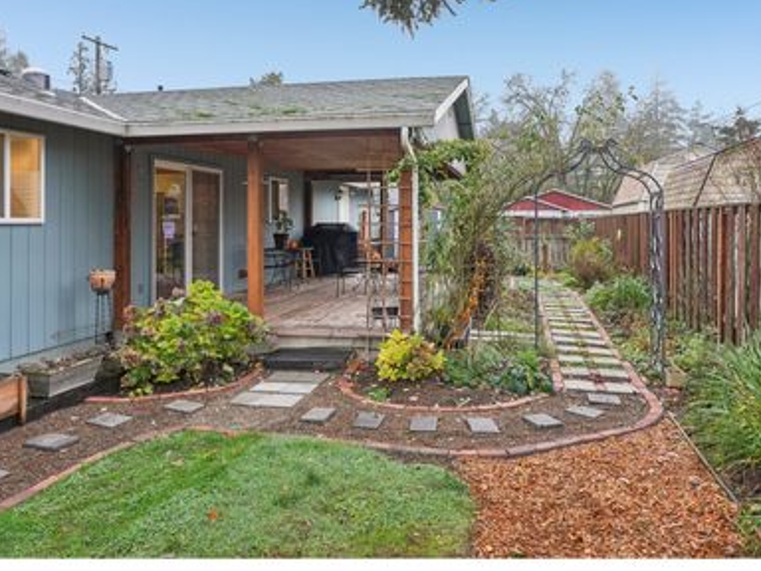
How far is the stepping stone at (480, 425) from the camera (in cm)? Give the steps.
Edge pixels: (467, 425), (498, 425)
Real size: about 23.6 cm
Size in pixels = 498 - 467 = 31 px
Focal length: about 560 px
Depth = focal length * real size / size in pixels = 560 * 23.6 / 31 = 426.3 cm
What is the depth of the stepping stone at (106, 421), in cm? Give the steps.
Edge pixels: (86, 421), (132, 418)
Real size: about 36.6 cm
Size in pixels = sqrt((132 - 86)^2 + (421 - 418)^2) = 46 px
Depth = focal length * real size / size in pixels = 560 * 36.6 / 46 = 445.6 cm
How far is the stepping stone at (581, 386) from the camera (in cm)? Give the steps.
Edge pixels: (563, 384), (598, 386)
Real size: about 33.7 cm
Size in pixels = sqrt((598 - 563)^2 + (386 - 384)^2) = 35 px
Depth = focal length * real size / size in pixels = 560 * 33.7 / 35 = 539.2 cm
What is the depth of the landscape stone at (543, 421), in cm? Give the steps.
Edge pixels: (525, 420), (560, 420)
Real size: about 27.6 cm
Size in pixels = 560 - 525 = 35 px
Depth = focal length * real size / size in pixels = 560 * 27.6 / 35 = 441.6 cm
